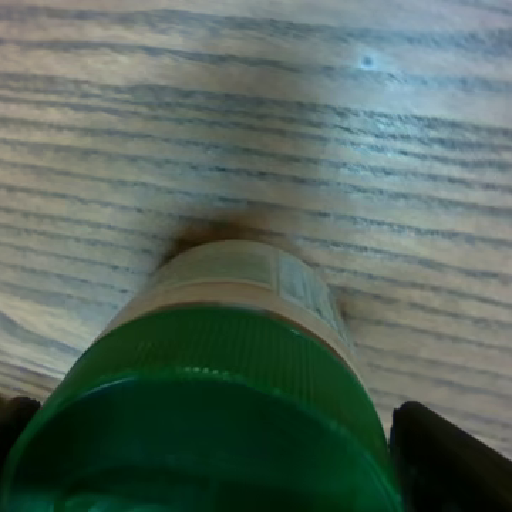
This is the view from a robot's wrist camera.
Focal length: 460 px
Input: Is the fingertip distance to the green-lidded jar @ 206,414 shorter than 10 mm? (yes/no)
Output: No
